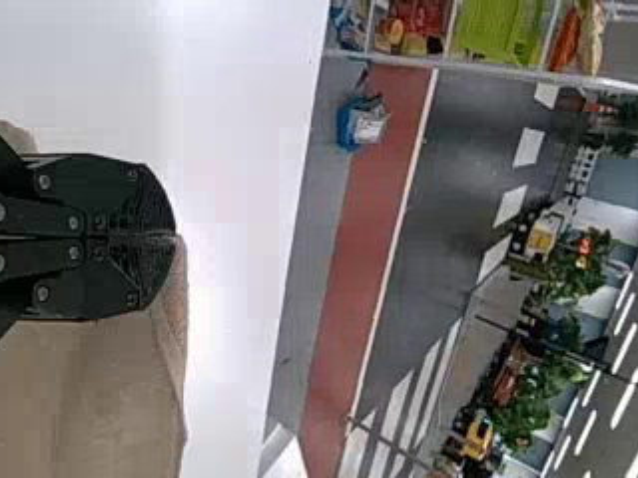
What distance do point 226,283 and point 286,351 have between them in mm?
1941

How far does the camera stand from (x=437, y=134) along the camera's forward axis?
3319 millimetres

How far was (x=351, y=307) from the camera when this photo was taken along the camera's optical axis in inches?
118.90

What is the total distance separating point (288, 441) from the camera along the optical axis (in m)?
2.38

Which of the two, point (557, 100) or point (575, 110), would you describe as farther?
point (575, 110)

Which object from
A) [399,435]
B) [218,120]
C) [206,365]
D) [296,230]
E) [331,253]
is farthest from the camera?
[399,435]

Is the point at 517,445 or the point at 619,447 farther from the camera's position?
the point at 517,445

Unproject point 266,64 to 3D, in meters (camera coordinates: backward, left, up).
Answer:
(-0.514, 0.063, 0.209)

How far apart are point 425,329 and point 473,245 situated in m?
1.40

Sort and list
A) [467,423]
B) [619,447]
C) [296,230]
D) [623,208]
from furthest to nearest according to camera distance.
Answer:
[623,208] → [467,423] → [619,447] → [296,230]

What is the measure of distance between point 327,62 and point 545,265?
25.362ft

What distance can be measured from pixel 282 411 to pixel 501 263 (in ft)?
21.82

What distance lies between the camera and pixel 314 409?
9.980ft

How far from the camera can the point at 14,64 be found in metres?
0.32

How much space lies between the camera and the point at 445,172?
12.427 ft

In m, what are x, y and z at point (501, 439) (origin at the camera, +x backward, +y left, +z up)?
(-9.655, -4.100, -4.509)

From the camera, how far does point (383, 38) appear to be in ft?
4.73

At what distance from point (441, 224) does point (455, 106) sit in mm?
1170

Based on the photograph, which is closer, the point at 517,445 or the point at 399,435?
the point at 399,435

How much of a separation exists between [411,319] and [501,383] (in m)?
7.73

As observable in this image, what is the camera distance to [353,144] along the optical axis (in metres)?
2.16

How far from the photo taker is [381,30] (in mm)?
1438

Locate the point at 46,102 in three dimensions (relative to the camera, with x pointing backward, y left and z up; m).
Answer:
(-0.349, 0.222, 0.111)
